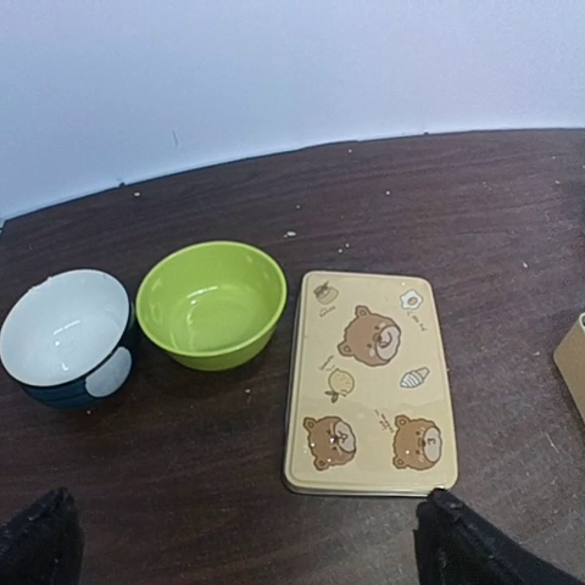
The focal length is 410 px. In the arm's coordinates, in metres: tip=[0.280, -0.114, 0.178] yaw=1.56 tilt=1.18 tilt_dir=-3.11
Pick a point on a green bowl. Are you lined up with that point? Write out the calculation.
Green bowl: at (211, 301)
Going straight down, the gripper lands at: (275, 577)
Gap right in the image ≈ -0.048 m
Gap up in the image ≈ 0.215 m
Image right, in the arm's axes = (cos(yaw), sin(yaw)) = (cos(1.56), sin(1.56)) = (0.011, 1.000)
Image up, in the arm's axes = (-sin(yaw), cos(yaw)) = (-1.000, 0.011)
Move = gap right · image right + gap up · image up = -0.048 · (0.011, 1.000) + 0.215 · (-1.000, 0.011) = (-0.216, -0.046) m
New position = tip + move = (0.280, -0.114) + (-0.216, -0.046) = (0.064, -0.160) m
Length of the move = √((-0.216)² + (-0.046)²) = 0.221 m
Lined up (within 0.02 m)? 0.221 ≥ 0.02, so no
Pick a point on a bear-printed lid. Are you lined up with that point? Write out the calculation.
Bear-printed lid: at (371, 411)
Going straight down, the gripper lands at: (275, 577)
Gap right in the image ≈ 0.069 m
Gap up in the image ≈ 0.107 m
Image right, in the arm's axes = (cos(yaw), sin(yaw)) = (cos(1.56), sin(1.56)) = (0.011, 1.000)
Image up, in the arm's axes = (-sin(yaw), cos(yaw)) = (-1.000, 0.011)
Move = gap right · image right + gap up · image up = 0.069 · (0.011, 1.000) + 0.107 · (-1.000, 0.011) = (-0.106, 0.070) m
New position = tip + move = (0.280, -0.114) + (-0.106, 0.070) = (0.174, -0.044) m
Length of the move = √((-0.106)² + 0.070²) = 0.127 m
Lined up (within 0.02 m)? 0.127 ≥ 0.02, so no
